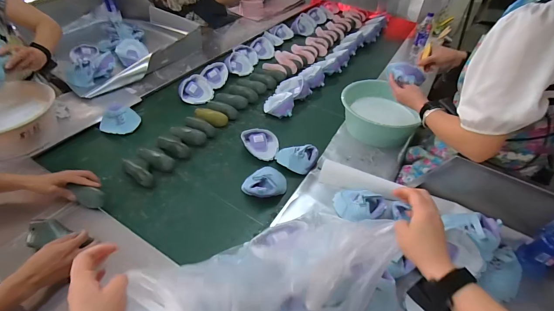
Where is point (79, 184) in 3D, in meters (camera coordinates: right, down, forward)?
(-0.536, 0.078, 0.775)

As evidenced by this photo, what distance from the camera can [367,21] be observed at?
2.05 m

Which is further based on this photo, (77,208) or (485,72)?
(77,208)

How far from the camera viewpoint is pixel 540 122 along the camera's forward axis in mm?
639

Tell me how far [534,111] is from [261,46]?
1.29 m

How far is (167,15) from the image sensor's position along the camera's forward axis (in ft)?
5.07

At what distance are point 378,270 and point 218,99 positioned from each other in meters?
0.95

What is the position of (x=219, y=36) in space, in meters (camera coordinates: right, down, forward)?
(-0.364, -0.749, 1.797)

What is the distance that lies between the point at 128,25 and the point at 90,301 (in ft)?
5.35

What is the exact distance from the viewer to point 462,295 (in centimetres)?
34.3

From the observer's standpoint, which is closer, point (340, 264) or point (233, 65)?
point (340, 264)

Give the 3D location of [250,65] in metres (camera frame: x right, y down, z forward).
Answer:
(-0.134, -0.457, 1.447)

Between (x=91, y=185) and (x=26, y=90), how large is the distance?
46.1 centimetres

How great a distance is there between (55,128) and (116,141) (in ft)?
0.67

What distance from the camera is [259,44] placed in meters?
1.58

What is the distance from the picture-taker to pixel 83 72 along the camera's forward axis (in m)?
1.17

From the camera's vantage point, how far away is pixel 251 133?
101.8cm

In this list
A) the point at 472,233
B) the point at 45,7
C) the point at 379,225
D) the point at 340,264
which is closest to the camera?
the point at 340,264

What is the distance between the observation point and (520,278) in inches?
26.90

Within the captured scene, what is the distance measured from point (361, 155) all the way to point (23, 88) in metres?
1.16

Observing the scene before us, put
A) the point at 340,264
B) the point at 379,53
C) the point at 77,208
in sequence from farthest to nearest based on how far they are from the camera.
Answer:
the point at 379,53 → the point at 77,208 → the point at 340,264

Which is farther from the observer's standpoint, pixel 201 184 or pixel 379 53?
pixel 379 53

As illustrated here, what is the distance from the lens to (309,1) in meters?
2.21
